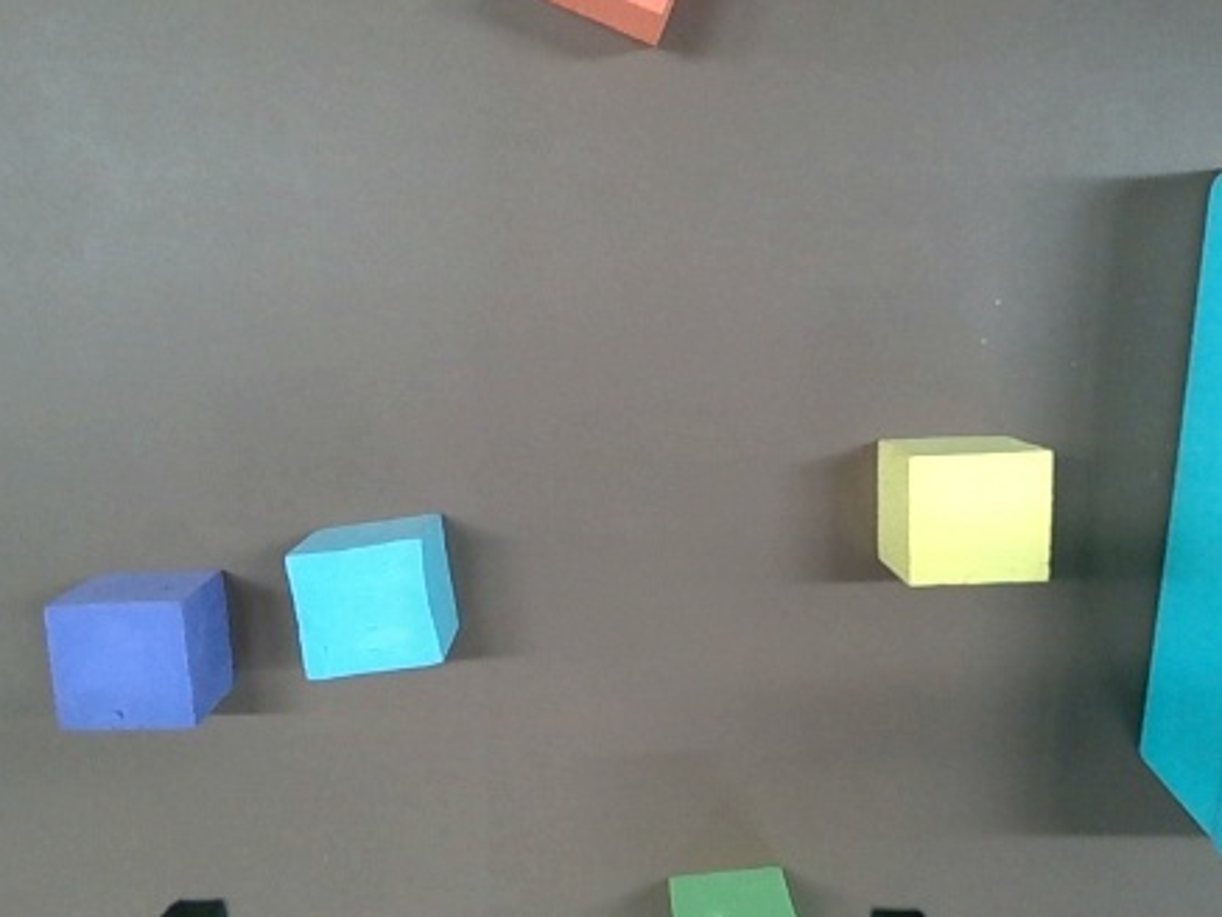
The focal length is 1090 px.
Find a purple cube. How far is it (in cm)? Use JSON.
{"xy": [135, 638], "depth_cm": 48.3}
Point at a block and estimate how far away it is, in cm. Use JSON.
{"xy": [963, 499], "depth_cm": 47.3}
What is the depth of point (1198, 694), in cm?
50.4
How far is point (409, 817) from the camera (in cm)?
56.7
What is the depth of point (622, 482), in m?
0.534
